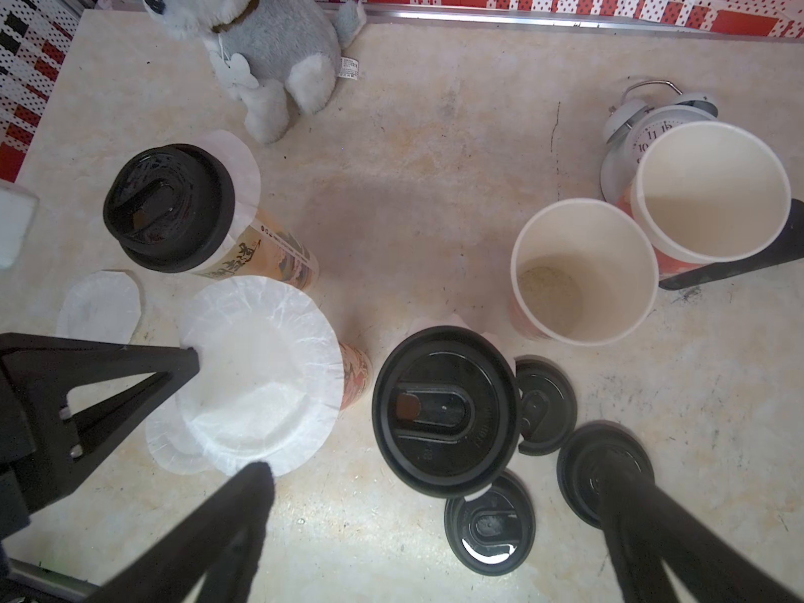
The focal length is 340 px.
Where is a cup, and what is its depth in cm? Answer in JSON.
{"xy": [707, 193], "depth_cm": 23.9}
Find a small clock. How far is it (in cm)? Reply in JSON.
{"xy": [637, 124], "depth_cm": 35.0}
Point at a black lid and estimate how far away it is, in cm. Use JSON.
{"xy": [446, 392], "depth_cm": 19.0}
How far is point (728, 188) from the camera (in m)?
0.227
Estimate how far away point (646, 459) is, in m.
0.327
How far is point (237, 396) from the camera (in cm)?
21.8
